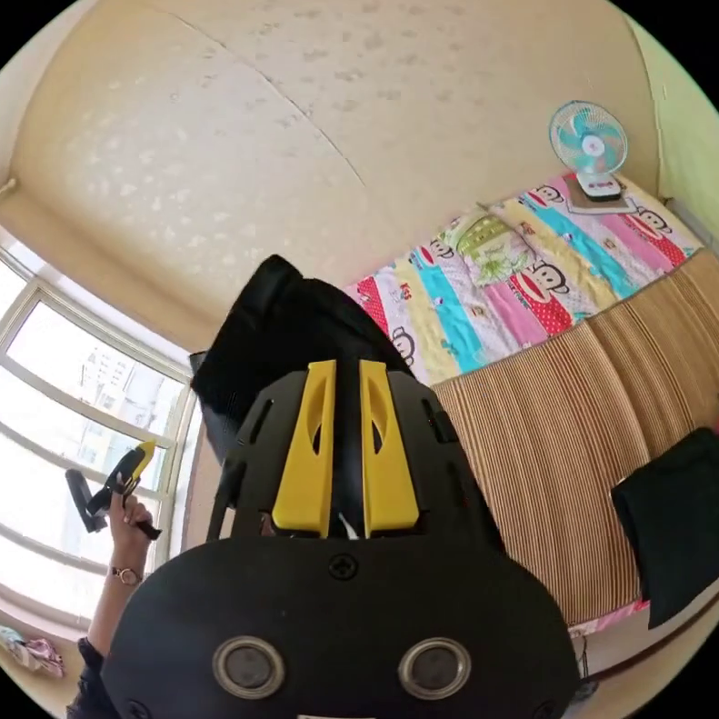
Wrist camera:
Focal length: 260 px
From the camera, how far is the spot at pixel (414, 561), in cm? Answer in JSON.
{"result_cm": 4.4}
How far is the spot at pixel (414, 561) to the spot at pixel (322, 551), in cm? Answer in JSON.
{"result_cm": 2.0}
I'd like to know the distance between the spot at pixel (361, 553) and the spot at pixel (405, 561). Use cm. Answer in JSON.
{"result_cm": 1.0}
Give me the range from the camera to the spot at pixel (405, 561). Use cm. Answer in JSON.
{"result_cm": 4.4}
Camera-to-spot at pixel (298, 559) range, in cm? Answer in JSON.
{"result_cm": 4.3}
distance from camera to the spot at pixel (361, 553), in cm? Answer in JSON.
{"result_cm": 4.5}
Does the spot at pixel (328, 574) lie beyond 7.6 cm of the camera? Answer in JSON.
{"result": false}
